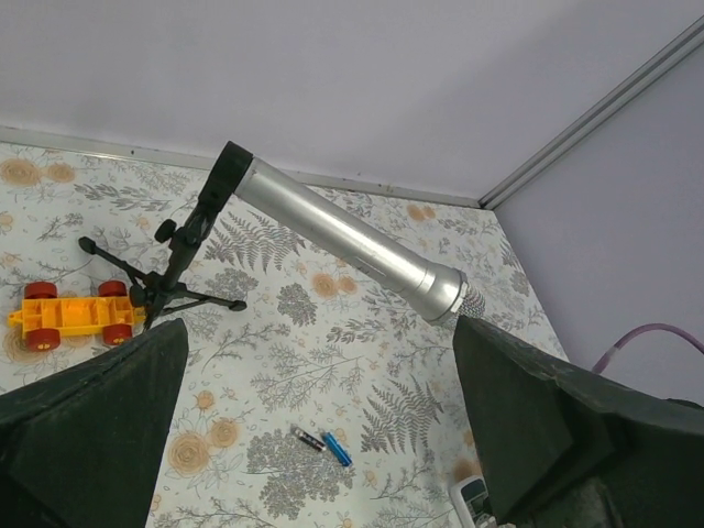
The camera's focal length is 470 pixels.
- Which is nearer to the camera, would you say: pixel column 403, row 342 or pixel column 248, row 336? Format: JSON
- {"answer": "pixel column 248, row 336"}
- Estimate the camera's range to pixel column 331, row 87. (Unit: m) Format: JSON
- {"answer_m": 0.64}
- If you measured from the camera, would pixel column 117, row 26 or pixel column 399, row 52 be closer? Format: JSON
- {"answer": "pixel column 117, row 26"}
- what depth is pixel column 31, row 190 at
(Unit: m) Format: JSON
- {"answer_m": 0.50}
